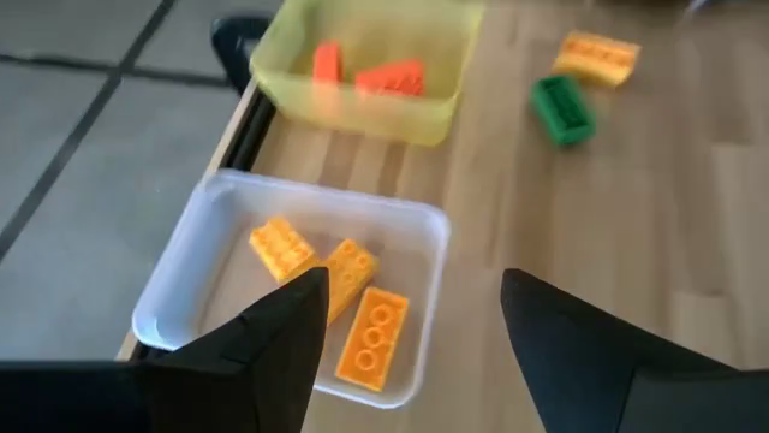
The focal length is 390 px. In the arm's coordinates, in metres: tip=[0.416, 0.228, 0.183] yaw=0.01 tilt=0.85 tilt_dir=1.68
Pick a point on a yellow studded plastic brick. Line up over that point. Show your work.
Yellow studded plastic brick: at (373, 338)
Going straight down, the gripper lands at: (432, 373)
Gap right in the image ≈ -0.040 m
Gap up in the image ≈ 0.020 m
Image right, in the arm's axes = (cos(yaw), sin(yaw)) = (cos(0.01), sin(0.01)) = (1.000, 0.010)
Image up, in the arm's axes = (-sin(yaw), cos(yaw)) = (-0.010, 1.000)
Move = gap right × image right + gap up × image up = -0.040 × (1.000, 0.010) + 0.020 × (-0.010, 1.000) = (-0.040, 0.020) m
Goal = tip + move = (0.416, 0.228) + (-0.040, 0.020) = (0.376, 0.248) m
Distance to move = √((-0.040)² + 0.020²) = 0.045 m
Lined up before the move (within 0.02 m)? 0.045 ≥ 0.02, so no
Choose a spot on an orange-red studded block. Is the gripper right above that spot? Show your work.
Orange-red studded block: at (397, 77)
Going straight down, the gripper lands at: (432, 373)
Gap right in the image ≈ -0.018 m
Gap up in the image ≈ 0.258 m
Image right, in the arm's axes = (cos(yaw), sin(yaw)) = (cos(0.01), sin(0.01)) = (1.000, 0.010)
Image up, in the arm's axes = (-sin(yaw), cos(yaw)) = (-0.010, 1.000)
Move = gap right × image right + gap up × image up = -0.018 × (1.000, 0.010) + 0.258 × (-0.010, 1.000) = (-0.021, 0.258) m
Goal = tip + move = (0.416, 0.228) + (-0.021, 0.258) = (0.395, 0.486) m
Distance to move = √((-0.021)² + 0.258²) = 0.259 m
Lined up (within 0.02 m)? 0.259 ≥ 0.02, so no
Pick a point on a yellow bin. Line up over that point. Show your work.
Yellow bin: at (386, 30)
Going straight down, the gripper lands at: (432, 373)
Gap right in the image ≈ -0.031 m
Gap up in the image ≈ 0.345 m
Image right, in the arm's axes = (cos(yaw), sin(yaw)) = (cos(0.01), sin(0.01)) = (1.000, 0.010)
Image up, in the arm's axes = (-sin(yaw), cos(yaw)) = (-0.010, 1.000)
Move = gap right × image right + gap up × image up = -0.031 × (1.000, 0.010) + 0.345 × (-0.010, 1.000) = (-0.034, 0.345) m
Goal = tip + move = (0.416, 0.228) + (-0.034, 0.345) = (0.382, 0.573) m
Distance to move = √((-0.034)² + 0.345²) = 0.347 m
Lined up before the move (within 0.02 m)? 0.347 ≥ 0.02, so no
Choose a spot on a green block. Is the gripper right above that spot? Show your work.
Green block: at (565, 113)
Going straight down, the gripper lands at: (432, 373)
Gap right in the image ≈ 0.131 m
Gap up in the image ≈ 0.215 m
Image right, in the arm's axes = (cos(yaw), sin(yaw)) = (cos(0.01), sin(0.01)) = (1.000, 0.010)
Image up, in the arm's axes = (-sin(yaw), cos(yaw)) = (-0.010, 1.000)
Move = gap right × image right + gap up × image up = 0.131 × (1.000, 0.010) + 0.215 × (-0.010, 1.000) = (0.129, 0.216) m
Goal = tip + move = (0.416, 0.228) + (0.129, 0.216) = (0.545, 0.444) m
Distance to move = √(0.129² + 0.216²) = 0.252 m
Lined up (within 0.02 m)? 0.252 ≥ 0.02, so no
